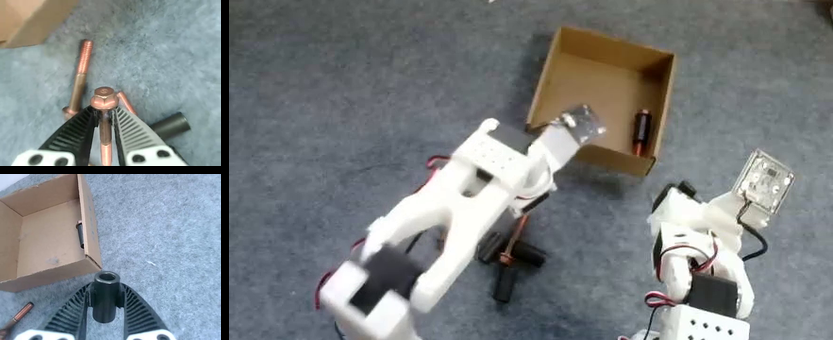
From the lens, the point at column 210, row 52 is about 0.126m away.
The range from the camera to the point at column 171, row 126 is 0.136m.
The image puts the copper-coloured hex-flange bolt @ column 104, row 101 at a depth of 0.111m.
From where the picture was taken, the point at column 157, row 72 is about 0.134m away.
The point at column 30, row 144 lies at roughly 0.171m from the camera.
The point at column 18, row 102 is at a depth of 0.156m.
